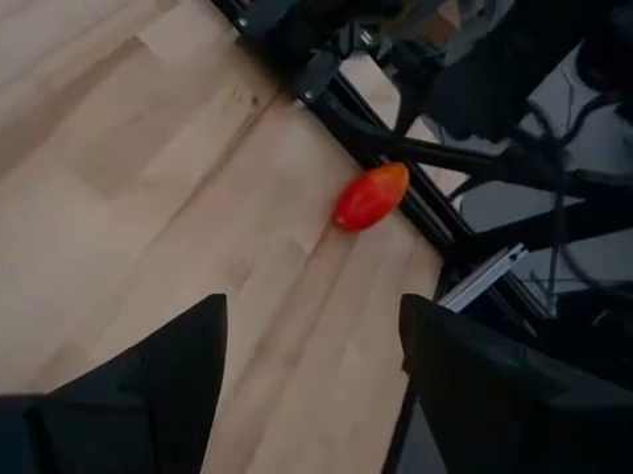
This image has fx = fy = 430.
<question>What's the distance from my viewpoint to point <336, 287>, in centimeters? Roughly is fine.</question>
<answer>Estimated at 49 cm.</answer>
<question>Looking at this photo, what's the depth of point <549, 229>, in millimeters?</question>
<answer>Approximately 539 mm.</answer>
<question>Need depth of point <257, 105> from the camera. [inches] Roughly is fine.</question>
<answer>Close to 19 in.</answer>
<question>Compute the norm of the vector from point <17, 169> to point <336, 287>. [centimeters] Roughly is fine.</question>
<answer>Straight line: 33 cm.</answer>
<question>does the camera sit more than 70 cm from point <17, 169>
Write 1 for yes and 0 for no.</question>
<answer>0</answer>
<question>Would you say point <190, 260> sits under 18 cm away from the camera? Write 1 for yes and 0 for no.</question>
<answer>0</answer>
